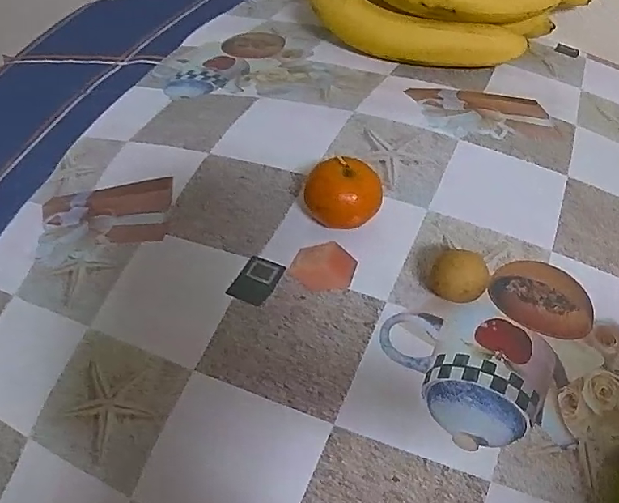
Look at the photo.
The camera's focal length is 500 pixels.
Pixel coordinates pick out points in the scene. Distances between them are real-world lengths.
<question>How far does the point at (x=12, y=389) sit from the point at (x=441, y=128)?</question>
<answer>Approximately 28 cm</answer>
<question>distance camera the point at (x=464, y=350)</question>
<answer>Approximately 20 cm</answer>
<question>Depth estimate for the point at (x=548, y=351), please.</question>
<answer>Approximately 20 cm</answer>
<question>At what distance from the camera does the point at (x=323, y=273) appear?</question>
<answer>Approximately 24 cm</answer>
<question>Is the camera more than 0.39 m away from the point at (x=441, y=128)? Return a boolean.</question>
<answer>False</answer>
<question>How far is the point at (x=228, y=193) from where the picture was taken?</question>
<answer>Approximately 28 cm</answer>
